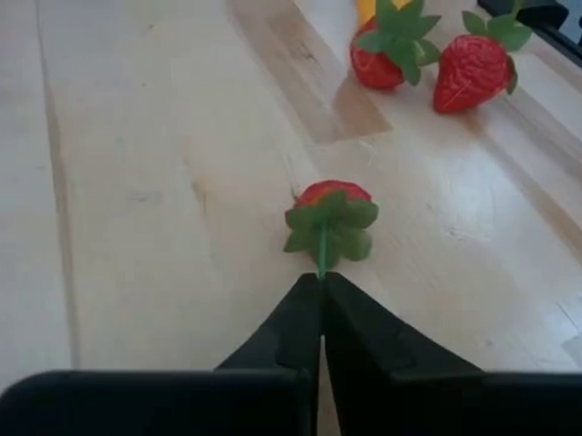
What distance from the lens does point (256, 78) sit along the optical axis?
180 millimetres

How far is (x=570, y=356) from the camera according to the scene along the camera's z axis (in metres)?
0.116

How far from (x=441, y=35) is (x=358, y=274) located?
0.174 meters

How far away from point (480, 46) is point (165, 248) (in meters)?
0.152

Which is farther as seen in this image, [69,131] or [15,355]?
[69,131]

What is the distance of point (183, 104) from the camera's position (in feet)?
0.532

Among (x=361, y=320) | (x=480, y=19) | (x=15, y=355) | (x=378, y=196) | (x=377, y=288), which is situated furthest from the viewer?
(x=480, y=19)

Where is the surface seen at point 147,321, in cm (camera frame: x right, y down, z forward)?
(-3.9, 2.8, 10.7)

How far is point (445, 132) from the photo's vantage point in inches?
6.81

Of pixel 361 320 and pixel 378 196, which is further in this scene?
pixel 378 196

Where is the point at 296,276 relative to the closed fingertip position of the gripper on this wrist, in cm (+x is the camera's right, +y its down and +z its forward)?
(-0.8, -0.2, 1.2)

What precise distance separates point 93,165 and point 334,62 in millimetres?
123

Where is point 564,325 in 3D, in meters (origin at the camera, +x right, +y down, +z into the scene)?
(0.086, 0.034, 0.122)

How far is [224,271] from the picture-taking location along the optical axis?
0.390 feet

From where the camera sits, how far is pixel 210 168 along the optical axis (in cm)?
14.3

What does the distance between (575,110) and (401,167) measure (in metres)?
0.113

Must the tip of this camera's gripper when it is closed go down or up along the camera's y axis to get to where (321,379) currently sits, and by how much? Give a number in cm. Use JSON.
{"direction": "down", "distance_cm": 2.2}

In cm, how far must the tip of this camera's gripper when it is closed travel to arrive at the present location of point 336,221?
2.3

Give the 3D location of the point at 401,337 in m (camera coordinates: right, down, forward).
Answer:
(0.019, 0.021, 0.068)

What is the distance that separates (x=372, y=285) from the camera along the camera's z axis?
0.123 meters

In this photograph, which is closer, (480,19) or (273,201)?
(273,201)

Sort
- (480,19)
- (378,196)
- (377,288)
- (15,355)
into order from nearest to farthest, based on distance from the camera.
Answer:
1. (15,355)
2. (377,288)
3. (378,196)
4. (480,19)

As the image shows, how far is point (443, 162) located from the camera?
0.161 metres

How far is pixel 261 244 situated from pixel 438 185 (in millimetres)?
75

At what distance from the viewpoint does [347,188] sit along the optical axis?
0.126m

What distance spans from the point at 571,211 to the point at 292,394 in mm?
164

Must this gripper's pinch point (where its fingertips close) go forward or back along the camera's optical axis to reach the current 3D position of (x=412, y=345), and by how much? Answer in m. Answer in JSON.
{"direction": "back", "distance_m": 0.044}
